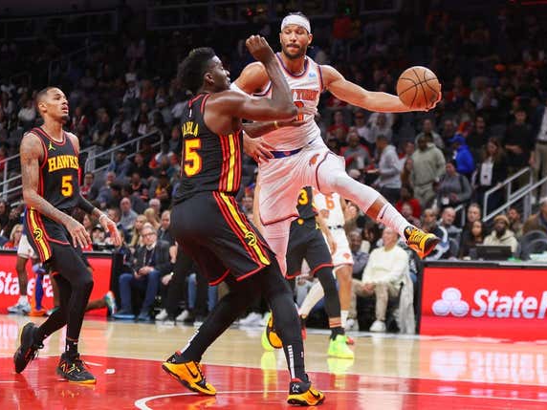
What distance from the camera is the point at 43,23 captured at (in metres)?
28.2

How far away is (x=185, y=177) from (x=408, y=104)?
79.7 inches

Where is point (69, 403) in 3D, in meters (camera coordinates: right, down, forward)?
(-1.21, 1.18, 5.69)

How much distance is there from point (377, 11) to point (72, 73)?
27.8ft

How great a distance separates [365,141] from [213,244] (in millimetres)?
12047

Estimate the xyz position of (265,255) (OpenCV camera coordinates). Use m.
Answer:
(-0.05, 0.32, 5.96)

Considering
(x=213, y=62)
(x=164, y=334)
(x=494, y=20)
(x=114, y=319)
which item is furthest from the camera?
(x=494, y=20)

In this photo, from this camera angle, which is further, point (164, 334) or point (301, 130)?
point (164, 334)

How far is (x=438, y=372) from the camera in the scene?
8.15m

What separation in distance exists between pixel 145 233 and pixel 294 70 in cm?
823

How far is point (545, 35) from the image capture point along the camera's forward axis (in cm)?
1860

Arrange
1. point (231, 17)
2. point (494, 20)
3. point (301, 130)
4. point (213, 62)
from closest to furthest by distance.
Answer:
point (213, 62) < point (301, 130) < point (494, 20) < point (231, 17)

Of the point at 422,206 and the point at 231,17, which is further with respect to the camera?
the point at 231,17

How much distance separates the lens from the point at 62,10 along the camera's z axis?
28.0 meters

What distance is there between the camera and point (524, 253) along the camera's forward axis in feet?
43.2

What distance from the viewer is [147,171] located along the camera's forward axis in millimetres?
20124

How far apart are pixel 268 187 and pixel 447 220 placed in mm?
7141

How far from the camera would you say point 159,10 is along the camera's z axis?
26.3 m

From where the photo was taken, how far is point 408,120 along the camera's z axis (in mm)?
18189

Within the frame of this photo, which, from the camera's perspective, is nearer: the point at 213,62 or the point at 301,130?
the point at 213,62

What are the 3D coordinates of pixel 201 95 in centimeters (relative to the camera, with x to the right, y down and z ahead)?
(-46, -70, 609)

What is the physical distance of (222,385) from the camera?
6787 mm

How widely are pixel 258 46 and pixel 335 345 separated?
433cm
